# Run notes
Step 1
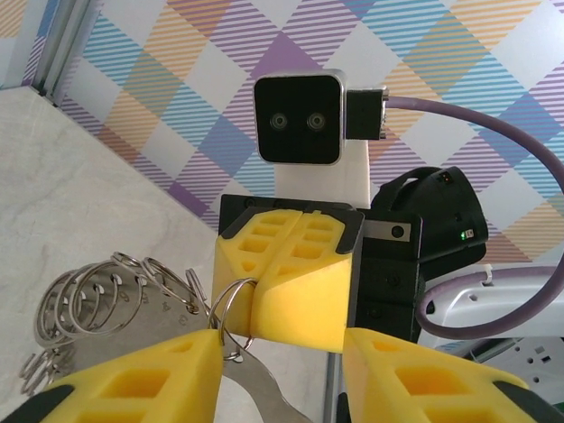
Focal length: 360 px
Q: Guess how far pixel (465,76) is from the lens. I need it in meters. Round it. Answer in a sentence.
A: The depth at pixel (465,76) is 0.55 m.
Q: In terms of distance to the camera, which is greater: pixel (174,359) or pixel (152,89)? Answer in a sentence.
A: Between pixel (152,89) and pixel (174,359), the one that lies farther from the camera is pixel (152,89).
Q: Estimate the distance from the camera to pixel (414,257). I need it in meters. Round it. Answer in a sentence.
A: The distance between the lens and pixel (414,257) is 0.17 m.
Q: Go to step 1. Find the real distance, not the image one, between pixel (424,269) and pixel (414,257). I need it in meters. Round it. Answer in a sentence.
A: From pixel (424,269) to pixel (414,257) it is 0.10 m.
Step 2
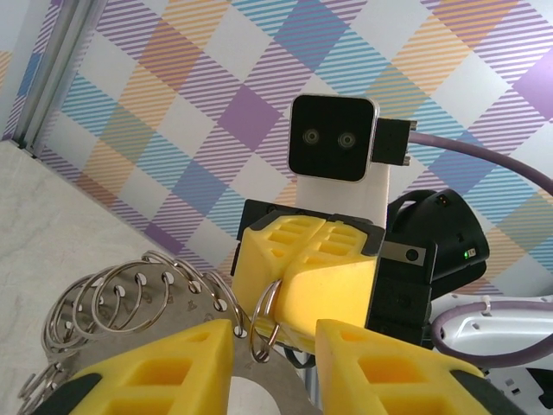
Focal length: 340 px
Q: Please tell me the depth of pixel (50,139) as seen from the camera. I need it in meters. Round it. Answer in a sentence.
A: Measured from the camera, pixel (50,139) is 0.69 m away.
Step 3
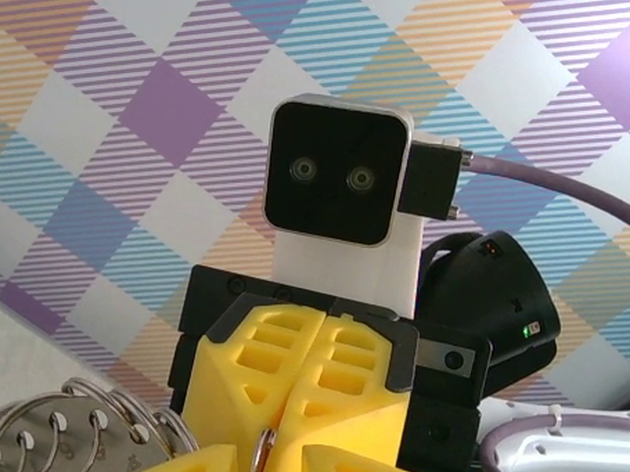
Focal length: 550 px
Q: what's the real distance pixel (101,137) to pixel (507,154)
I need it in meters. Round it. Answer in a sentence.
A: The vector from pixel (101,137) to pixel (507,154) has a length of 0.46 m.
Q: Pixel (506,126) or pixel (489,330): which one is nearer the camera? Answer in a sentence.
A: Between pixel (489,330) and pixel (506,126), the nearer to the camera turns out to be pixel (489,330).
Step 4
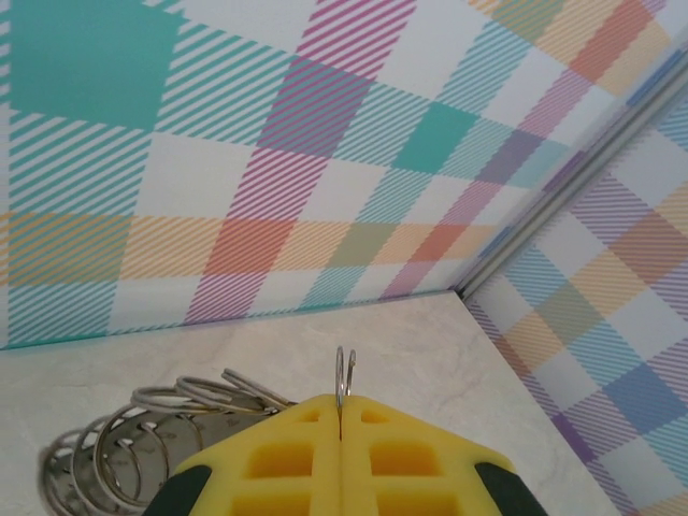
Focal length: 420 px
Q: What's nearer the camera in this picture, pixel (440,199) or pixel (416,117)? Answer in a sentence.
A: Pixel (440,199) and pixel (416,117) differ in depth, and the closer of them is pixel (416,117).
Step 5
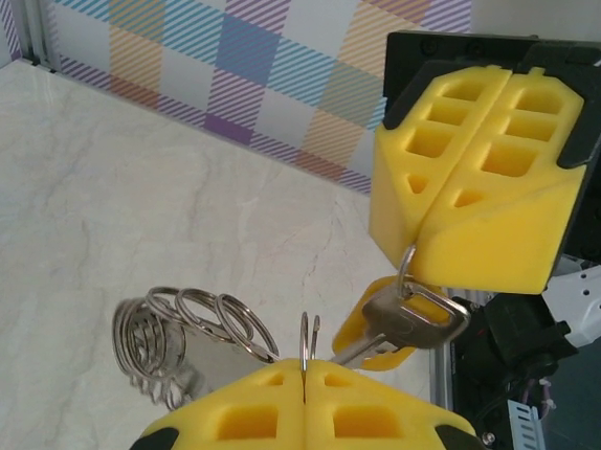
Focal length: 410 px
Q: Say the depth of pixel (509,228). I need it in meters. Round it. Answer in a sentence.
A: From where the picture was taken, pixel (509,228) is about 0.09 m away.
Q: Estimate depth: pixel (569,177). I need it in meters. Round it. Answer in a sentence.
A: The photo places pixel (569,177) at a depth of 0.09 m.
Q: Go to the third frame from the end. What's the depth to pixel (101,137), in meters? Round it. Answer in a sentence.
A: Pixel (101,137) appears at a camera distance of 0.62 m.
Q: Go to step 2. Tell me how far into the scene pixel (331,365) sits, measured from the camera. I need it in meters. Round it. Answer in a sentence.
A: The distance from the camera to pixel (331,365) is 0.07 m.
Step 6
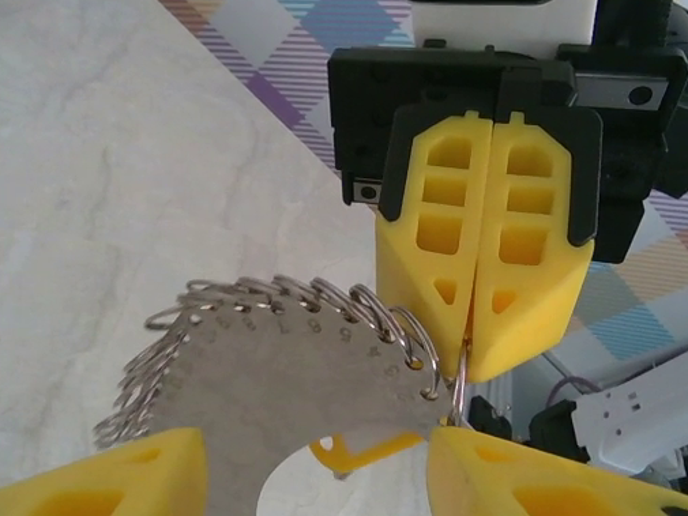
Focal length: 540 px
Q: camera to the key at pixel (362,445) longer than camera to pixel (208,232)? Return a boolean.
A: false
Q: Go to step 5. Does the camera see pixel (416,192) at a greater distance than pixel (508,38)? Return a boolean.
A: false
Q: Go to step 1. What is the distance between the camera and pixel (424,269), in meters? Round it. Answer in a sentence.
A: Relative to the camera, pixel (424,269) sits at a depth of 0.25 m.
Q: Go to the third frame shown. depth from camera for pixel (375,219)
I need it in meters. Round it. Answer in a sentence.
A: The camera's distance to pixel (375,219) comes out to 0.17 m.
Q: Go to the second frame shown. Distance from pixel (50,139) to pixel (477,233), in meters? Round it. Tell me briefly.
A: Straight-line distance, pixel (477,233) to pixel (50,139): 0.77 m.
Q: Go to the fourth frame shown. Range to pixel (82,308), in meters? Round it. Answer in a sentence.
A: The range from the camera to pixel (82,308) is 0.43 m.
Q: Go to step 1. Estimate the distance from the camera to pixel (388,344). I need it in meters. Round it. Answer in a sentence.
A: The depth of pixel (388,344) is 0.08 m.
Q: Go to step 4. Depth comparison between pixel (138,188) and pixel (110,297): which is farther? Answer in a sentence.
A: Comparing pixel (138,188) with pixel (110,297), the object at greater depth is pixel (110,297).
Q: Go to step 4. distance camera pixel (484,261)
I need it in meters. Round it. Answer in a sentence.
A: Judging by eye, pixel (484,261) is 0.86 m from the camera.
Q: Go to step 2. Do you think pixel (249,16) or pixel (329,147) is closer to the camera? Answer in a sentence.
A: Comparing pixel (249,16) and pixel (329,147), the smaller distance from the camera belongs to pixel (329,147).
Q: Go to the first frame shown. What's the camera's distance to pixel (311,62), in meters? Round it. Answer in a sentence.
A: Judging by eye, pixel (311,62) is 0.58 m from the camera.
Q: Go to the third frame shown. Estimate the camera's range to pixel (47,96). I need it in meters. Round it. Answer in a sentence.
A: The photo places pixel (47,96) at a depth of 0.60 m.
